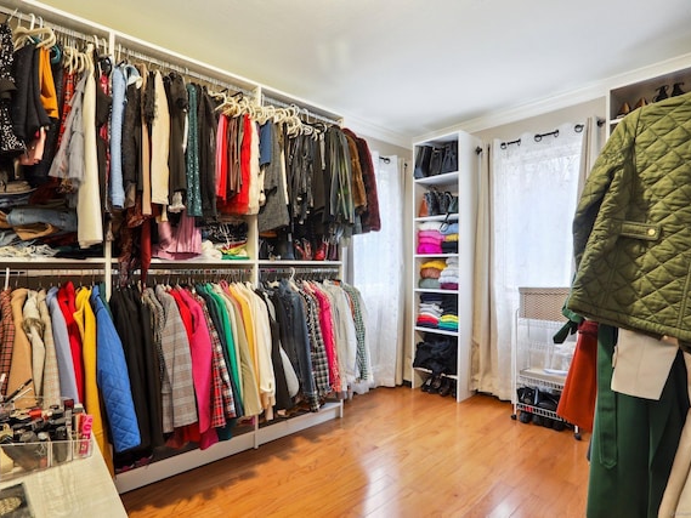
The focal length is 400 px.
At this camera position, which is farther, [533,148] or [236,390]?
[533,148]

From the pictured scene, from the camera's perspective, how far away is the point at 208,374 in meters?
1.92

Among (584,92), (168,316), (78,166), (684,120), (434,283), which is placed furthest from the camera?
(434,283)

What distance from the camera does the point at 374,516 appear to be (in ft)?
5.99

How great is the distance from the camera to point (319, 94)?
3082 millimetres

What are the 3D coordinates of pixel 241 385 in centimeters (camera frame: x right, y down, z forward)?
(-54, 65, 206)

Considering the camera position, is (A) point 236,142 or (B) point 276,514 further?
(A) point 236,142

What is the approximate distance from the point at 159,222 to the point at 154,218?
0.18ft

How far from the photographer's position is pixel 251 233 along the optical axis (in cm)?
246

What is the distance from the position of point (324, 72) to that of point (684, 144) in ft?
7.18

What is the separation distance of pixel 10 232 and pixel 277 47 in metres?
1.68

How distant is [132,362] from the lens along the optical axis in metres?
1.75

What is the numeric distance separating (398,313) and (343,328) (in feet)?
3.88

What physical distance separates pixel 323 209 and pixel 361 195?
1.03 feet

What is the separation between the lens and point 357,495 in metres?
1.99

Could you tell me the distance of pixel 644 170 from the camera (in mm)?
1066

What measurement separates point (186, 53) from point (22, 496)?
2448 mm

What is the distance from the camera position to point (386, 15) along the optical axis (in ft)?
6.72

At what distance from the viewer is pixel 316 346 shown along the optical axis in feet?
8.14

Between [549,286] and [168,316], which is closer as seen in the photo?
[168,316]

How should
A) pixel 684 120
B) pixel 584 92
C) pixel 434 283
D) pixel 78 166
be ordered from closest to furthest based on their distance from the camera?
pixel 684 120
pixel 78 166
pixel 584 92
pixel 434 283

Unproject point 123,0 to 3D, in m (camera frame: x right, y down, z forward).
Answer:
(-1.08, -1.25, 1.95)

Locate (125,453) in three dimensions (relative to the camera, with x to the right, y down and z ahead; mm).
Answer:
(-1004, 888, 1839)
